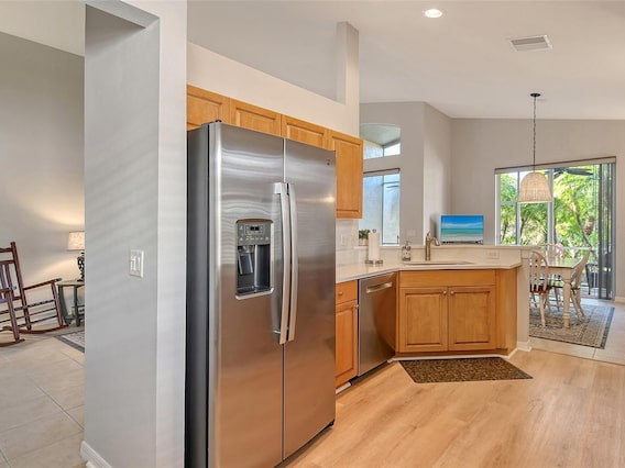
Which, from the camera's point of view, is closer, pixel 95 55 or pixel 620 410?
pixel 95 55

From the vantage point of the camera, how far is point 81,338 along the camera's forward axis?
180 inches

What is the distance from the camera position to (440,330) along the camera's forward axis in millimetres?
3703

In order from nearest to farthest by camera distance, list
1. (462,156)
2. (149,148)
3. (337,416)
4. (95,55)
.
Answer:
(149,148) → (95,55) → (337,416) → (462,156)

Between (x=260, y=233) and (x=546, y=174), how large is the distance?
23.5ft

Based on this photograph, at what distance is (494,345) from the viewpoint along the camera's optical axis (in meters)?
3.78

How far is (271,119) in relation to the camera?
2.98 metres

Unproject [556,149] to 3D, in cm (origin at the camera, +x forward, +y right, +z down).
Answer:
(710, 422, -146)

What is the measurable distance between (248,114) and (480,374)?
275 cm

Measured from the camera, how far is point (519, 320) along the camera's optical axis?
163 inches

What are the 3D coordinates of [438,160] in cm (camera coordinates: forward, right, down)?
(751, 230, -133)

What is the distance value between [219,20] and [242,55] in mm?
892

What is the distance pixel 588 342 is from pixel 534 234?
372cm

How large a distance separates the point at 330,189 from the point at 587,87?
174 inches

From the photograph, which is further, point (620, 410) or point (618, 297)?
point (618, 297)

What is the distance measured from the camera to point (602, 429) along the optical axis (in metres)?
2.50

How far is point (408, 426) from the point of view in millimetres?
2524

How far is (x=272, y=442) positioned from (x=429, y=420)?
112cm

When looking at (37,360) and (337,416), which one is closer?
(337,416)

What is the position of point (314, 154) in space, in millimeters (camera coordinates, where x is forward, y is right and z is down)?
(2299, 10, -444)

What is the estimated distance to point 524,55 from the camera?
13.6 feet

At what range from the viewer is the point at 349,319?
302cm

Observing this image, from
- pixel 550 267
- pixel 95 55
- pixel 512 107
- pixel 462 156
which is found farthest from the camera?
pixel 462 156
